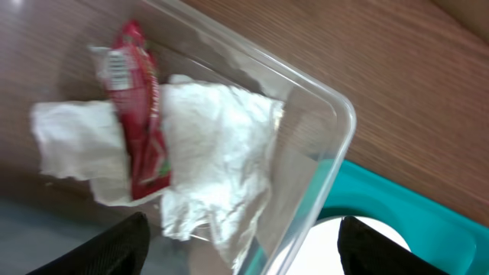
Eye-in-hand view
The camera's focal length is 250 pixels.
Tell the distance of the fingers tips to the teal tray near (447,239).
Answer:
353 millimeters
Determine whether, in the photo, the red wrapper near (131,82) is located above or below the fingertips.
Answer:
above
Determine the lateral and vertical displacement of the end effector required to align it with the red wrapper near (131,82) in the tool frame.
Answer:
90 millimeters left / 25 millimeters up
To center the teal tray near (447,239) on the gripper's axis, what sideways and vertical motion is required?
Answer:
259 millimeters right / 183 millimeters down
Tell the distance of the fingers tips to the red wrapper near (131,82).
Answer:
157 millimeters
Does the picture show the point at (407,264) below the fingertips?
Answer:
yes
